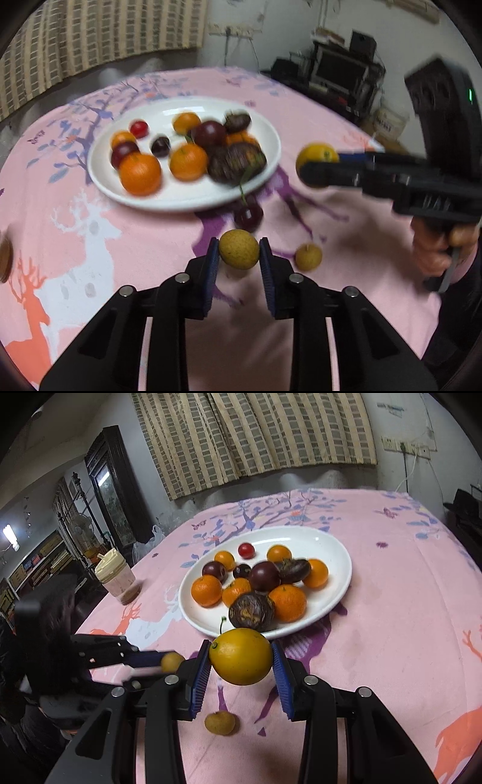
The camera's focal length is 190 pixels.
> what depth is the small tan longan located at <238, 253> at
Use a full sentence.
The camera is separated from the small tan longan located at <238, 253> by 10.6 centimetres.
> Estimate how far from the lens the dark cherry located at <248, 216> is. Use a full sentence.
The camera sees the dark cherry located at <248, 216> at a depth of 16.1 centimetres.
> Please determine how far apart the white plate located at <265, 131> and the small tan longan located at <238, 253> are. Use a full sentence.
The segment joining the white plate located at <265, 131> and the small tan longan located at <238, 253> has a length of 20.3 centimetres.
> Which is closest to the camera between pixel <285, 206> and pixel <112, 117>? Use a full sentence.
Looking at pixel <285, 206> and pixel <112, 117>, the camera sits closer to pixel <285, 206>.
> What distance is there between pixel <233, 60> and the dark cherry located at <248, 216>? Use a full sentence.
Going straight from pixel <233, 60> to the dark cherry located at <248, 216> covers 129.5 centimetres.
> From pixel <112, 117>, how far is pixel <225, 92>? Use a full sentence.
distance from pixel <112, 117> to pixel <225, 92> is roughly 29.1 centimetres
